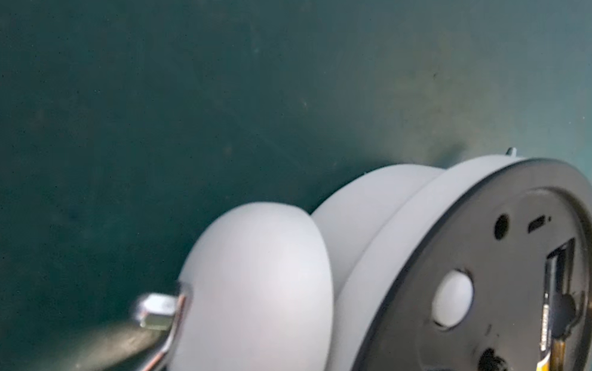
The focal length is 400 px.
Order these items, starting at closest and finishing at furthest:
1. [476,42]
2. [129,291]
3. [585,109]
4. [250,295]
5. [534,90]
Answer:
[250,295] → [129,291] → [476,42] → [534,90] → [585,109]

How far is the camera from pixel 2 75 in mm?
88

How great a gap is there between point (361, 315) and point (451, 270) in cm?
2.2

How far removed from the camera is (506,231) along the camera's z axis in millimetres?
89

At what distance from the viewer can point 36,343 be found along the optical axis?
3.86 inches

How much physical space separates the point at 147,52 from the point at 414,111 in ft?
0.262

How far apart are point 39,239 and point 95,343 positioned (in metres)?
0.026

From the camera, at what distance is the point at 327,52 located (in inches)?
4.53

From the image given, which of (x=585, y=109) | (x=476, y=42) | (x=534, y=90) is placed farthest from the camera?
(x=585, y=109)

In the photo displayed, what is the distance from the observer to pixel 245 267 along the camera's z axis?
0.082m

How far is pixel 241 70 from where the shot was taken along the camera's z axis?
0.106 metres

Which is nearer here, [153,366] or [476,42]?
[153,366]

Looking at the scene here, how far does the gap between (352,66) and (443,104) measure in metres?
0.042

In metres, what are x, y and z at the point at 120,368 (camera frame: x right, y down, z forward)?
(-0.040, 0.041, 0.107)

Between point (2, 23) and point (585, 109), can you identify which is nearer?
point (2, 23)

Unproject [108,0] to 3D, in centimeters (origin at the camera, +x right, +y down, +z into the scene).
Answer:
(-3.5, -3.4, 9.3)

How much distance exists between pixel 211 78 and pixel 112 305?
5.4 cm

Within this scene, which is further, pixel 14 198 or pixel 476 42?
pixel 476 42

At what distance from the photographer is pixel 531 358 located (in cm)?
10.4

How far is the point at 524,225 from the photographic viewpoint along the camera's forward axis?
0.091 m

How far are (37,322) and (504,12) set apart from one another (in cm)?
16.8

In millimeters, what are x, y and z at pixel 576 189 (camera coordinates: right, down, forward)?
(78, 1, 97)

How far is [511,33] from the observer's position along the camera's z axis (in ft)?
0.486
